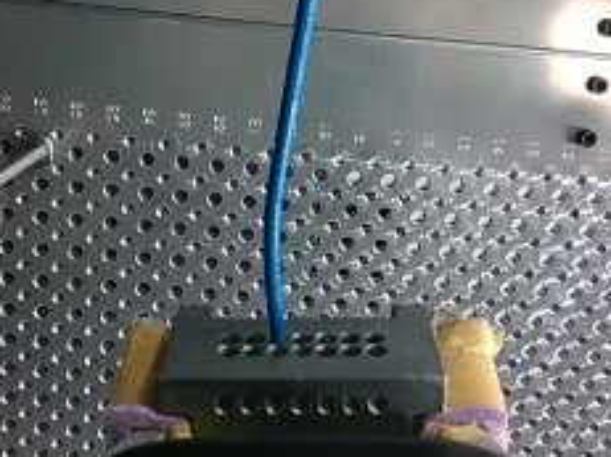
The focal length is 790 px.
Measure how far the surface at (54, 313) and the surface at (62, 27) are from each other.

The actual distance between the surface at (54, 313) and the surface at (62, 27) is close to 16.8 cm.

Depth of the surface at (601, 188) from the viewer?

The picture puts the surface at (601, 188) at a depth of 46.4 cm.

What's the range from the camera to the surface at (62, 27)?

The surface at (62, 27) sits 43.2 cm from the camera.

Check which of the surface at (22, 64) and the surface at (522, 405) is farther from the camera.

Between the surface at (22, 64) and the surface at (522, 405), the greater distance from the camera belongs to the surface at (522, 405).

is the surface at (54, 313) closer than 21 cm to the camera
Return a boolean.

false

